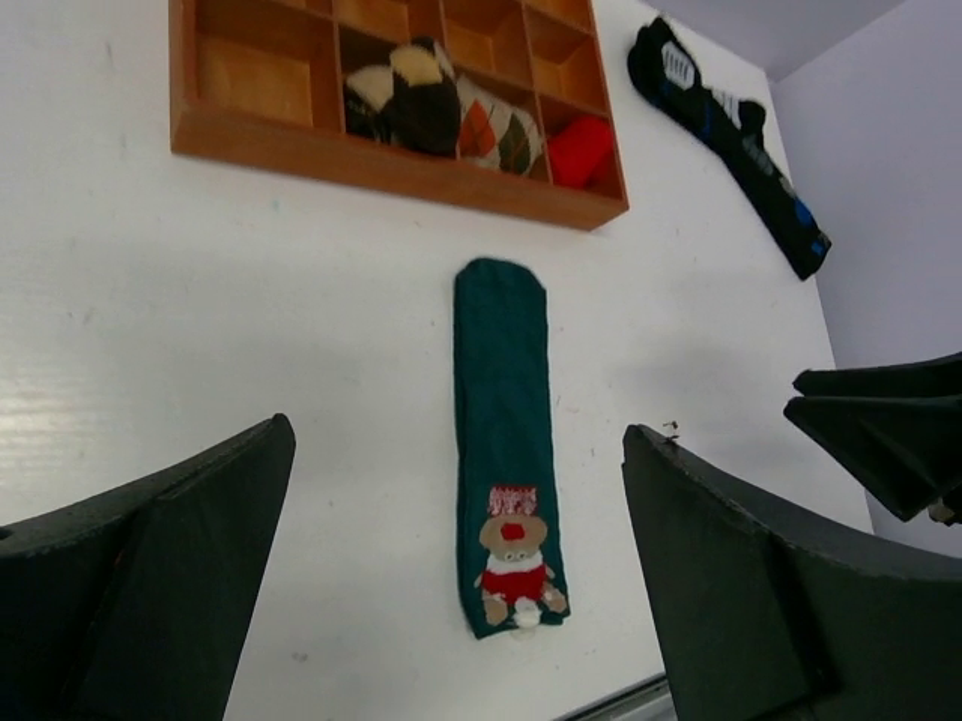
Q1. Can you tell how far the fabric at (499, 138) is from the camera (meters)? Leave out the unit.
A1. 0.427

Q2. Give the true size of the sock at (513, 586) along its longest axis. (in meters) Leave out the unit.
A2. 0.256

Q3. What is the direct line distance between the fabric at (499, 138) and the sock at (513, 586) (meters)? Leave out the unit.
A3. 0.315

